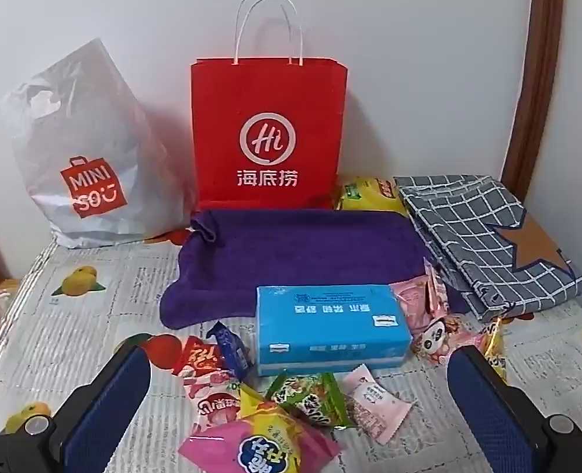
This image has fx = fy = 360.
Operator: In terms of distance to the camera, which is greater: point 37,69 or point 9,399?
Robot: point 37,69
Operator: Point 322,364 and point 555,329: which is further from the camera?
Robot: point 555,329
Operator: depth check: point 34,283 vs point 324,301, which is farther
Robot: point 34,283
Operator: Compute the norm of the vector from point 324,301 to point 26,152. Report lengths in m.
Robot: 0.469 metres
